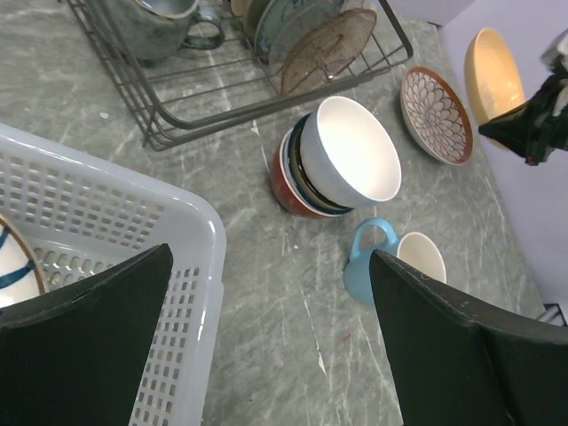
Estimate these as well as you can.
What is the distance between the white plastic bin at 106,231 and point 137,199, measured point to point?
5.8cm.
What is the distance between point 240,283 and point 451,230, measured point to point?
43.0cm.
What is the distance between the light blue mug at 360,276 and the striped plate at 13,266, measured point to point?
34.4cm.
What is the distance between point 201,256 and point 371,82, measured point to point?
49.9cm.
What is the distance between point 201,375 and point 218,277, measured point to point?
6.7cm.
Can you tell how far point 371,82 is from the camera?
62.2cm.
